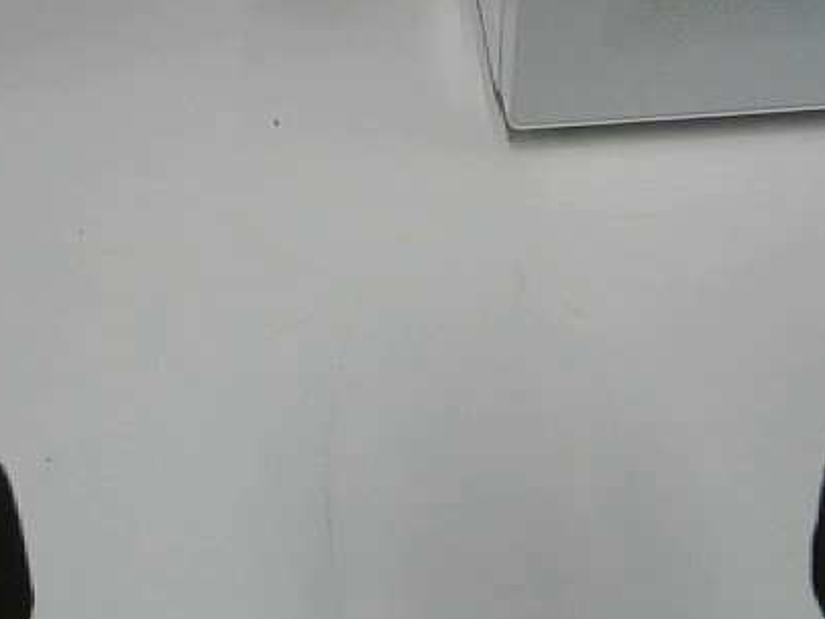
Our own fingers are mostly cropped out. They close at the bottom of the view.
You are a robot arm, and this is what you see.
Query: what move, relative to the hand itself, reaches the microwave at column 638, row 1
1: 11 cm to the left, 5 cm up, 39 cm forward
2: 11 cm to the right, 5 cm down, 39 cm forward
3: 11 cm to the right, 5 cm up, 39 cm forward
4: 11 cm to the left, 5 cm down, 39 cm forward
Result: 3
